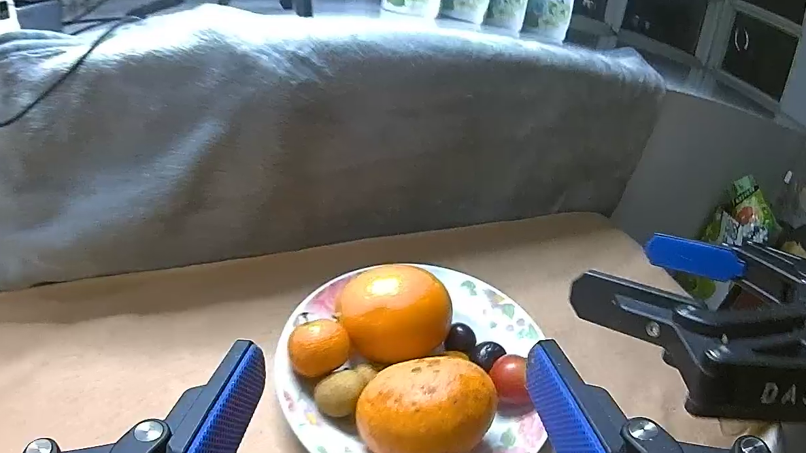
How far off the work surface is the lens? 9 inches.
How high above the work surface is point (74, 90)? 6 inches.
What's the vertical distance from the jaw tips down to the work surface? 5 inches.
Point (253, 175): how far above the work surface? 4 inches.
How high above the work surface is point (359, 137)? 4 inches.
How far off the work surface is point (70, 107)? 6 inches.
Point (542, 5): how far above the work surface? 8 inches.
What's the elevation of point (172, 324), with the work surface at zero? 0 inches.
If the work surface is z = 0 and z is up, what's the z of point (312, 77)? 6 inches.
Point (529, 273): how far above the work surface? 0 inches.
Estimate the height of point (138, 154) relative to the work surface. 5 inches.
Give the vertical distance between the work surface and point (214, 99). 6 inches.
